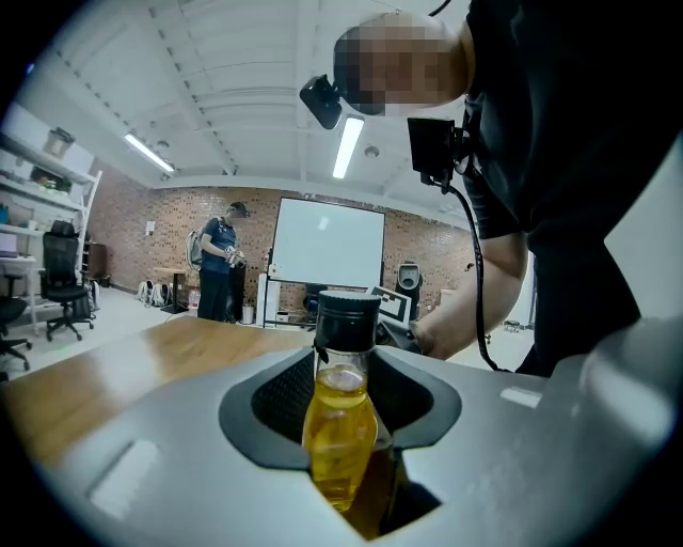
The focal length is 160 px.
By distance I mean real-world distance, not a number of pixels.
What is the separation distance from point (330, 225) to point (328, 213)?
0.471ft

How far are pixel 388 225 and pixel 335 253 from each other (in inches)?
83.25

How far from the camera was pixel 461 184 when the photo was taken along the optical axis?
253.6 cm

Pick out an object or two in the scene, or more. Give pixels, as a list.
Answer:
- bottle [342, 422]

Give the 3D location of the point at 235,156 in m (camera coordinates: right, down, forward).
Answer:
(-1.959, -2.109, 2.281)

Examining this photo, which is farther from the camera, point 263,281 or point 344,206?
point 263,281

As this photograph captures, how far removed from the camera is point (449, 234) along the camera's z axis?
3694 mm

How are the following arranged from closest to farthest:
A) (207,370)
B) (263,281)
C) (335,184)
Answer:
(207,370), (263,281), (335,184)

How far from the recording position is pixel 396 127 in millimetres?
1655

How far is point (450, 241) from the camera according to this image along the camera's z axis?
3.686 metres

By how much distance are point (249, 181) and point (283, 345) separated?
3.444 m

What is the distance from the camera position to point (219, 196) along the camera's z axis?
2556 millimetres

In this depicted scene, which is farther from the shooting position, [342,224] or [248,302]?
[248,302]

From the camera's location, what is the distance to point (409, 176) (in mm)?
2708

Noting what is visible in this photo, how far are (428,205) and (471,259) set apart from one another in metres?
1.993

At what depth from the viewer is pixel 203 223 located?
2.465m

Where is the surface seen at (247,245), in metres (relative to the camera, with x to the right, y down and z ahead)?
(-1.711, -0.462, 2.658)

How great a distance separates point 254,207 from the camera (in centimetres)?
271.4
